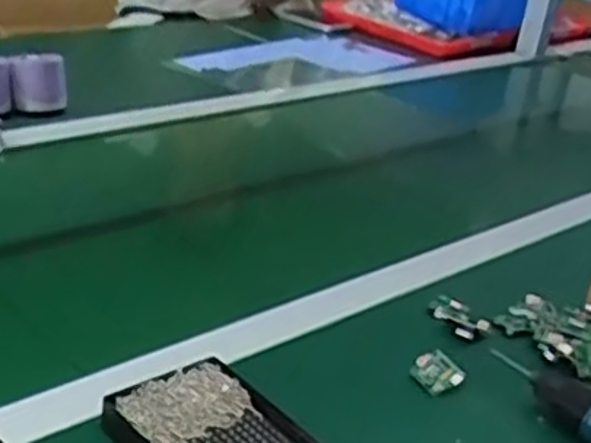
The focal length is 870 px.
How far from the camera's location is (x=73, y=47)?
5.739 feet

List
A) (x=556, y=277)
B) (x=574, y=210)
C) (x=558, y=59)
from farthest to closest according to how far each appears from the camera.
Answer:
(x=558, y=59) → (x=574, y=210) → (x=556, y=277)

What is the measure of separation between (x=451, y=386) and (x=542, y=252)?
0.316m

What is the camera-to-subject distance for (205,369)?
0.573 metres

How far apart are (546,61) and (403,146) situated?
619 millimetres

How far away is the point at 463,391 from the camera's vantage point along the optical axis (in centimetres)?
62.1

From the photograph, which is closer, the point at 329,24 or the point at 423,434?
the point at 423,434

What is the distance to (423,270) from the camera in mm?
805

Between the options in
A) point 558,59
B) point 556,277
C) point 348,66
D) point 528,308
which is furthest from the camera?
point 558,59

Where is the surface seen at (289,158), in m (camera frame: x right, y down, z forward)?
(-0.008, -0.089, 1.226)

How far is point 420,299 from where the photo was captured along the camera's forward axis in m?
0.744

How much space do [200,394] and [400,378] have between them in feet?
0.536

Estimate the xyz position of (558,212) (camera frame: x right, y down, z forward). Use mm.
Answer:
(286, -10, 952)

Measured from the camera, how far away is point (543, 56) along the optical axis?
1682mm

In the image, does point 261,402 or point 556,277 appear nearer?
point 261,402

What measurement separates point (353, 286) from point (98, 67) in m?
1.182

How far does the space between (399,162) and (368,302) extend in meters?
0.520

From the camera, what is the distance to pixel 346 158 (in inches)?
48.31

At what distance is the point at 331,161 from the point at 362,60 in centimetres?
37.8

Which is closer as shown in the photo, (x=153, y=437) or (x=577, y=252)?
(x=153, y=437)

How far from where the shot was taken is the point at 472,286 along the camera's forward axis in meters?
0.802

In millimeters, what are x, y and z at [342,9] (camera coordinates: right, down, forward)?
(93, -426, 1762)

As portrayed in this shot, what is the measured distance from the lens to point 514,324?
72.5cm
